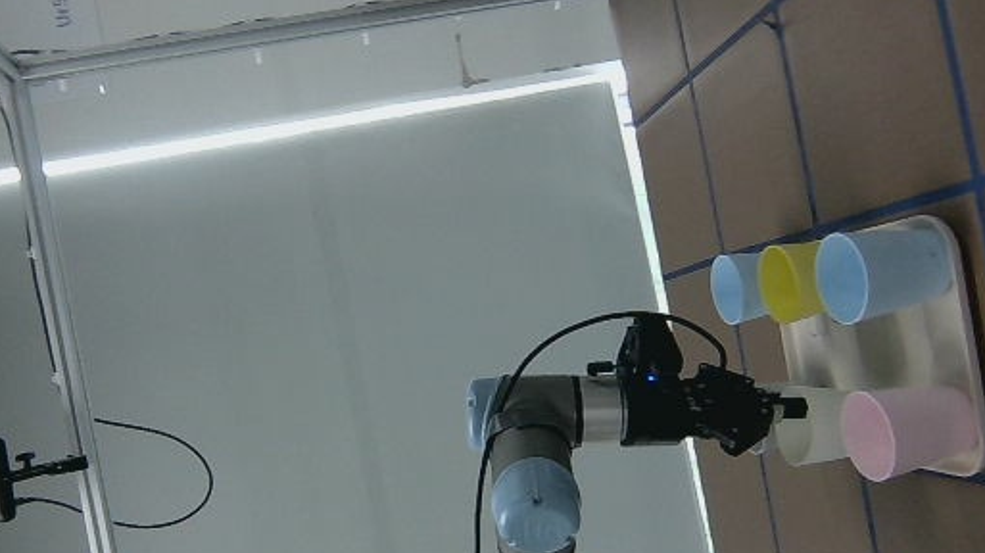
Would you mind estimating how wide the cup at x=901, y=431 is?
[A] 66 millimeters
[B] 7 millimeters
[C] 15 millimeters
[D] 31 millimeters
[A]
